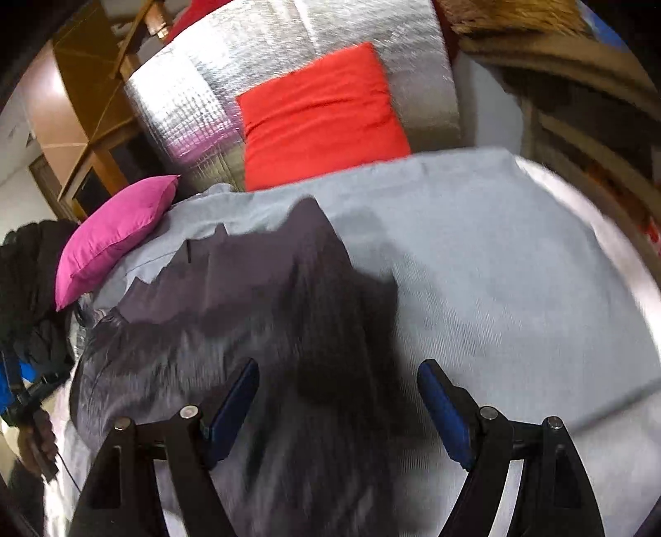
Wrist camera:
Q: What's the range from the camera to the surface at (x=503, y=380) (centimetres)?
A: approx. 14.6 centimetres
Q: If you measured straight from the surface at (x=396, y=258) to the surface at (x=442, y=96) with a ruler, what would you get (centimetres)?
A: approx. 59.6 centimetres
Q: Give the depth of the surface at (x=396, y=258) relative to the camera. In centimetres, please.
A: approx. 25.5 centimetres
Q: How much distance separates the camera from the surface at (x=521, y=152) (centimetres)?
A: approx. 57.2 centimetres
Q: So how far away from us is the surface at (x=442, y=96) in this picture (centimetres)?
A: approx. 50.1 centimetres
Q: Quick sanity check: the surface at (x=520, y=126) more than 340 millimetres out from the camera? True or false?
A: true
